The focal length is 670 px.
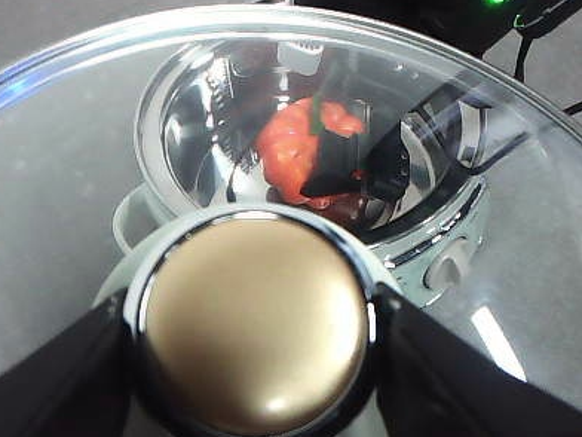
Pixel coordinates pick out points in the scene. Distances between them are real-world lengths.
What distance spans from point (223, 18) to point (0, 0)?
0.70m

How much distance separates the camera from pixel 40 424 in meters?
0.08

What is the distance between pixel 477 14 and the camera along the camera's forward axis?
0.32 m

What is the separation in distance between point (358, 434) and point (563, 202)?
0.383 feet

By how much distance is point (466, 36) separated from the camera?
330mm

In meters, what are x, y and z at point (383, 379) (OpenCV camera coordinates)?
(0.015, 0.027, 0.117)

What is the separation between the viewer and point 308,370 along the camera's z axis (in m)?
0.11

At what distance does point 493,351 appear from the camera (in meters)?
0.44

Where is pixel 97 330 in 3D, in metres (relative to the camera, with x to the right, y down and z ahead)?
(-0.031, 0.018, 0.108)

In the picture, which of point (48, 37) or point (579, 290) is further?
point (48, 37)

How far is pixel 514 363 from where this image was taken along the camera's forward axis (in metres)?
0.47

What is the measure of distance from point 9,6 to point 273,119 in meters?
0.67

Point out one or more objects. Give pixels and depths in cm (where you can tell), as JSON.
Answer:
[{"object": "pumpkin", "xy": [300, 147], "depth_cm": 23.2}, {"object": "pot", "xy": [214, 125]}]

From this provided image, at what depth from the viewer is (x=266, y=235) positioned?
4.53 inches

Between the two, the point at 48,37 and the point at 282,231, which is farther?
the point at 48,37

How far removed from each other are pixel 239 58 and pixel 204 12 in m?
0.02

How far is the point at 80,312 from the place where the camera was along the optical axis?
1.032ft

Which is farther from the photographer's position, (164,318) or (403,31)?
(403,31)
